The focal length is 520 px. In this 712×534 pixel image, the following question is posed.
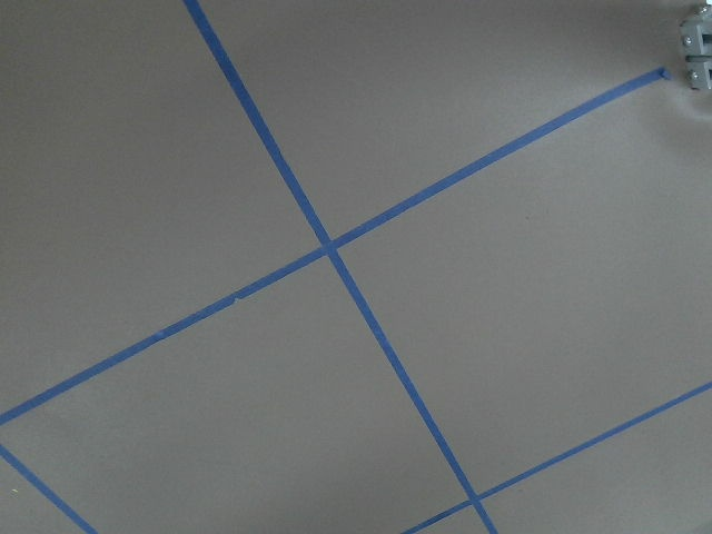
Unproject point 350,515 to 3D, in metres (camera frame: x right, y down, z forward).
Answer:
(-0.006, 0.303, 0.635)

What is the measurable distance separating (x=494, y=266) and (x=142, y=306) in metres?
0.35

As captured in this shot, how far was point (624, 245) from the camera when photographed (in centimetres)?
54.2

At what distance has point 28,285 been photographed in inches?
18.50

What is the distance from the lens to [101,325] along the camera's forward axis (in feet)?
1.62

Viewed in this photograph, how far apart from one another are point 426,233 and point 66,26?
13.70 inches

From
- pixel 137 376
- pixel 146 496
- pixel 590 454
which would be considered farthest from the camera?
pixel 590 454

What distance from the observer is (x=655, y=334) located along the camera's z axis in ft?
1.95

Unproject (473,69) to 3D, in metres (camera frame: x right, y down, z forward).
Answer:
(0.103, -0.175, 0.453)

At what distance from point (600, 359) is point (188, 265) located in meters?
0.47

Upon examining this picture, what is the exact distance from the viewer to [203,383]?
53.5 cm

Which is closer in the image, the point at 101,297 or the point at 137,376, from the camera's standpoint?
the point at 101,297

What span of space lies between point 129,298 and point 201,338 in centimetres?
7.8

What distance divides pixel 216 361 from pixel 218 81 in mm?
270

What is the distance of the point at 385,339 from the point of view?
546 mm

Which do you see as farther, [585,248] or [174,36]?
[585,248]

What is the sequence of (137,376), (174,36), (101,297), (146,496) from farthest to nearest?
(146,496)
(137,376)
(101,297)
(174,36)

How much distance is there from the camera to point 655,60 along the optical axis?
47.0 cm

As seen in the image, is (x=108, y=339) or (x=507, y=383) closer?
(x=108, y=339)

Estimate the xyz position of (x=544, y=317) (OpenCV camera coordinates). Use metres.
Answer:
(0.206, 0.053, 0.563)

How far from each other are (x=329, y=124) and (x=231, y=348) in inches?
9.56

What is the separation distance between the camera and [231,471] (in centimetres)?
58.3

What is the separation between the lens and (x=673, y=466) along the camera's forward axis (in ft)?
2.24
